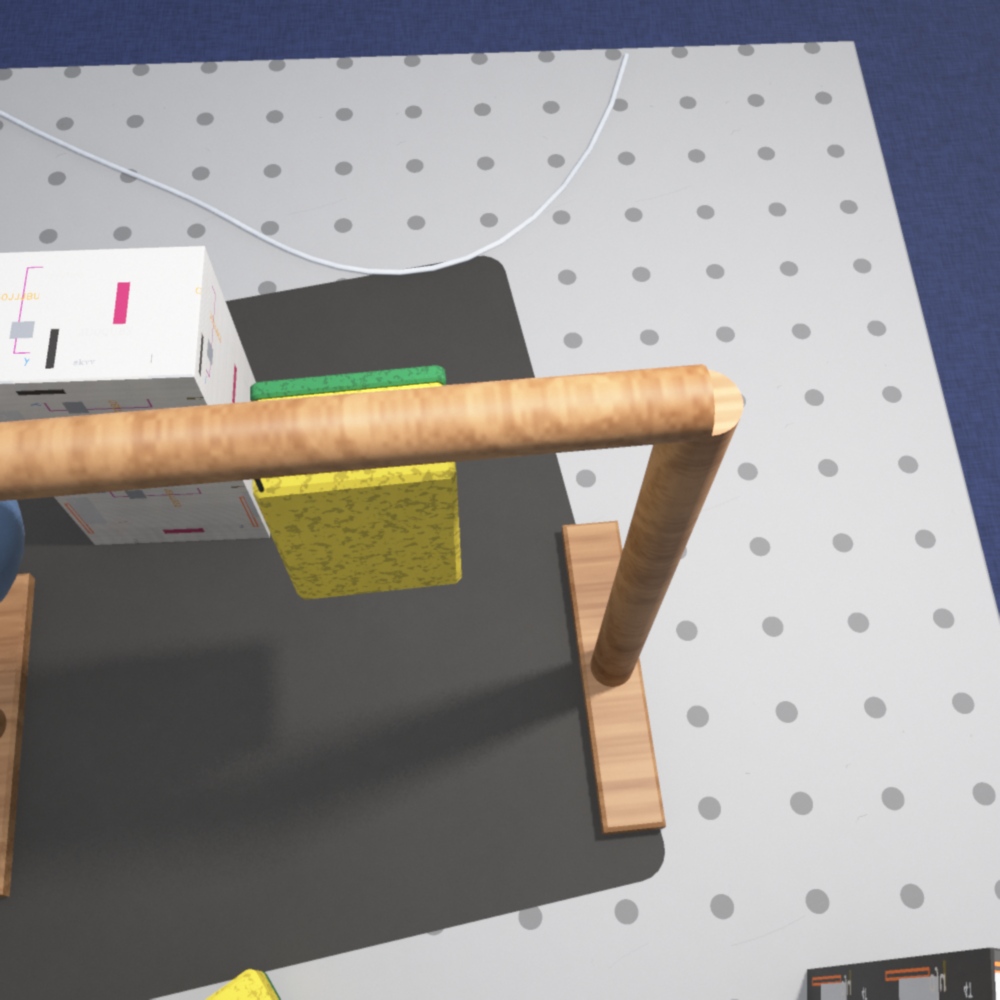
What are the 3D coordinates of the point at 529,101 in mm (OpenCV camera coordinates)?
(20, -264, 730)

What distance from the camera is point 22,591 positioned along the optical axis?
57.1 centimetres

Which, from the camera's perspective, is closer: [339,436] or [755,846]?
[339,436]

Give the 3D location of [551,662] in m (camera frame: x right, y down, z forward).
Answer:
(0.027, 0.084, 0.570)

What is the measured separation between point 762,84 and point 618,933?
0.543 m

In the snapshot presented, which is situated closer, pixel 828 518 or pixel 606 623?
pixel 606 623

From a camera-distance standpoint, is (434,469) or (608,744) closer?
(434,469)

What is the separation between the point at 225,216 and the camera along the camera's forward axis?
2.245ft

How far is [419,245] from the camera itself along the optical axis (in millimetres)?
680

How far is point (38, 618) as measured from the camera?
1.895 feet

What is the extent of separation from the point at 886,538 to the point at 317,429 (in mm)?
401

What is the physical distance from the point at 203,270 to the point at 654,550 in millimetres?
228

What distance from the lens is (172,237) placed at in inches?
26.82

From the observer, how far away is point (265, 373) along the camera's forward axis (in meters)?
0.641

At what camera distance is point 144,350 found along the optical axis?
44.8 cm

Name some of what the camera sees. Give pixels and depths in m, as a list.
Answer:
- box (126, 361): 0.446 m

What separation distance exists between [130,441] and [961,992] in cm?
29.6

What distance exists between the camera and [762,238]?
0.684 m
